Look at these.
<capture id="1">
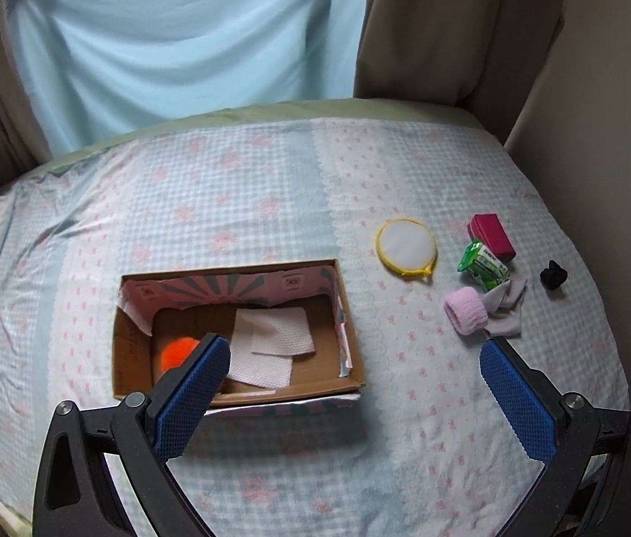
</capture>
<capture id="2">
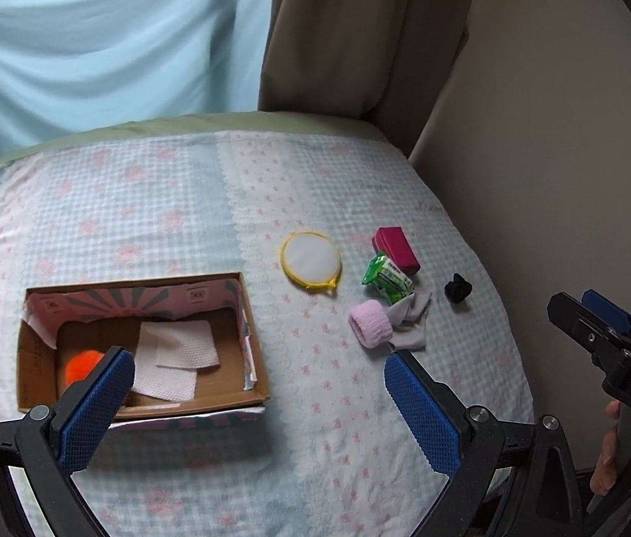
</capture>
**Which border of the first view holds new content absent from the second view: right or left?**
left

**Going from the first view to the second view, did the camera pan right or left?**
right

